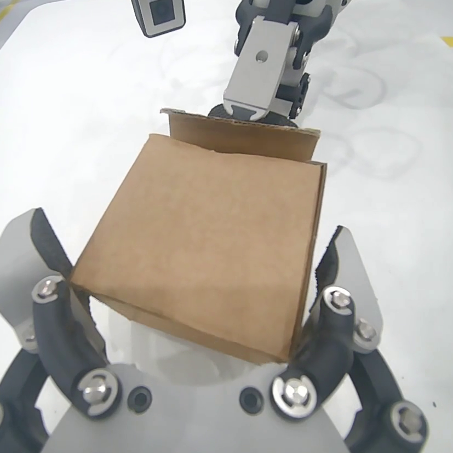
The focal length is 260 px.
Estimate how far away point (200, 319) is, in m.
0.086
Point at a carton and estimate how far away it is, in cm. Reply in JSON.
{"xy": [203, 239], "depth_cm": 9.7}
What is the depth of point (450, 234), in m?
0.171
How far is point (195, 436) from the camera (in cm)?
5.1
